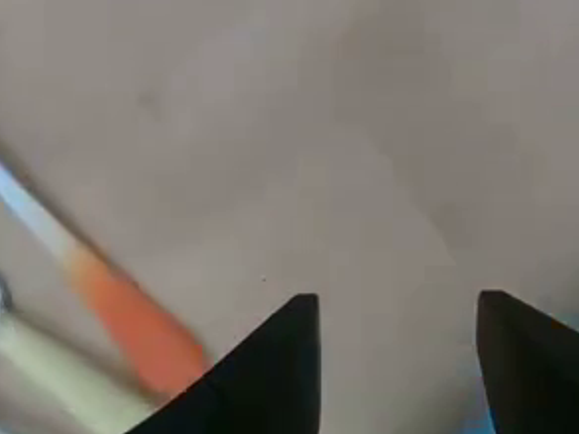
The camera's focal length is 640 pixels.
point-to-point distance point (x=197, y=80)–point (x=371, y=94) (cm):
5.1
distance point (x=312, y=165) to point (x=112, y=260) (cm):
6.7
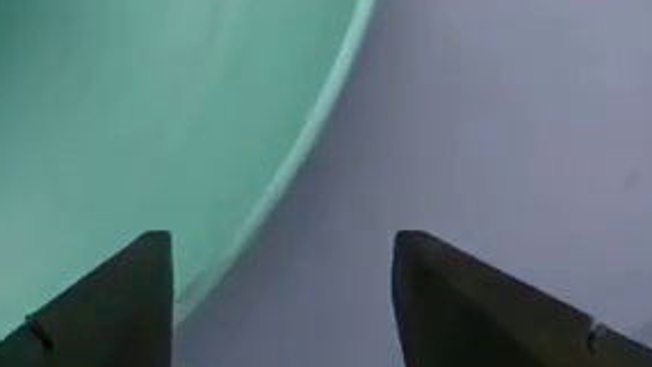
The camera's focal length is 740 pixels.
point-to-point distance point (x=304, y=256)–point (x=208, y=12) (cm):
5.4
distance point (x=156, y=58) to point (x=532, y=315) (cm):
10.0
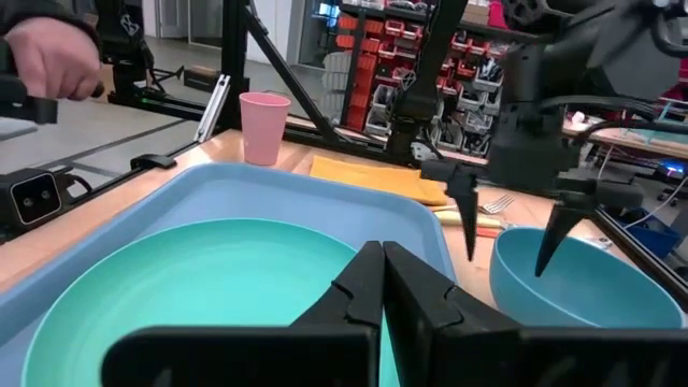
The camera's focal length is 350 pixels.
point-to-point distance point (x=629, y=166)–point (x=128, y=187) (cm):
429.8
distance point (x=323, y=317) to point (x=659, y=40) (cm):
30.5
